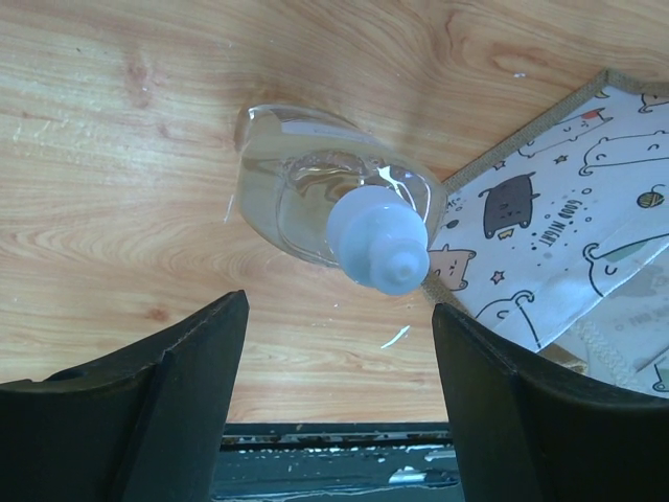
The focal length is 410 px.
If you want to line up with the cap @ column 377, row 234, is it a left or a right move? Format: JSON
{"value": "right"}
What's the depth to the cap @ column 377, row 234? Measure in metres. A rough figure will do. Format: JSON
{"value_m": 0.12}
